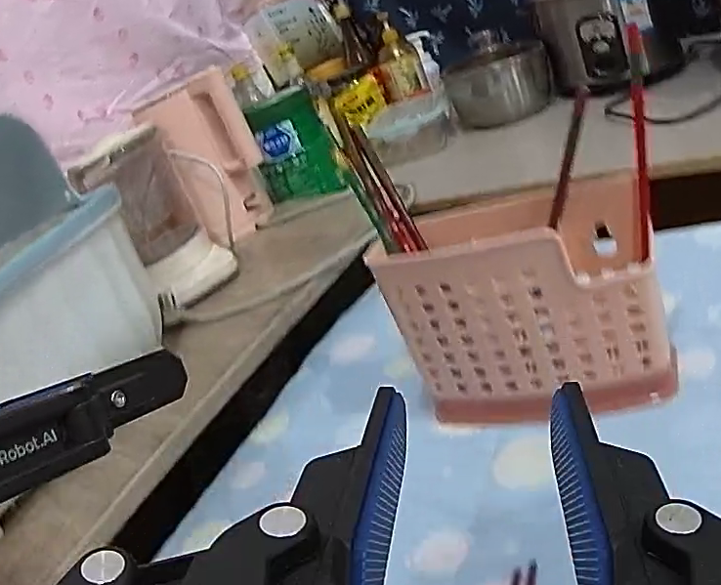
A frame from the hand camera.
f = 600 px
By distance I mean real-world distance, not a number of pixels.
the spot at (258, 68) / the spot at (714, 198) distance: 92.8 centimetres
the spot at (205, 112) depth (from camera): 81.0 centimetres
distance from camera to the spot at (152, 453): 47.4 centimetres
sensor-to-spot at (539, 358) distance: 38.7 centimetres
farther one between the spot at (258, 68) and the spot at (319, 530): the spot at (258, 68)
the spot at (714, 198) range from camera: 63.2 centimetres
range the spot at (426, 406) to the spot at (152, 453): 23.2 centimetres
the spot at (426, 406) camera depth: 48.5 centimetres
